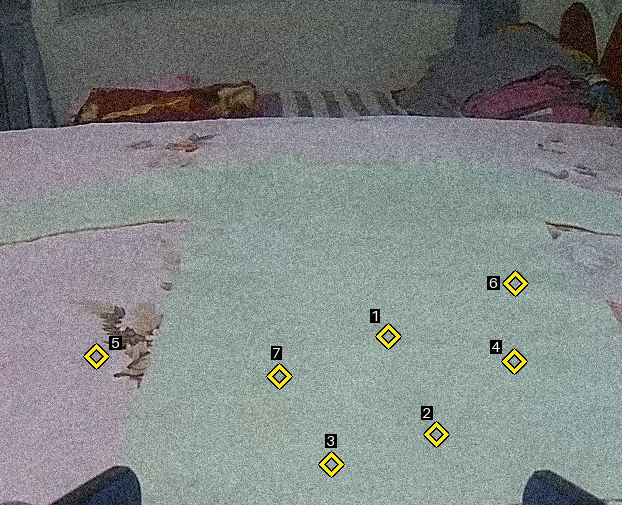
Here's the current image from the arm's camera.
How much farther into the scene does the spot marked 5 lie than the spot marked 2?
2.0 inches

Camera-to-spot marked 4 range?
14.1 inches

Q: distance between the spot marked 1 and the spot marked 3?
4.8 inches

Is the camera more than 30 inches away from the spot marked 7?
no

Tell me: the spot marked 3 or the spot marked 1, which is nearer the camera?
the spot marked 3

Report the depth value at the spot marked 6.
17.7 inches

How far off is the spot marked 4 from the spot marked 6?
4.3 inches

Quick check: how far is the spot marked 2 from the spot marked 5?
8.4 inches

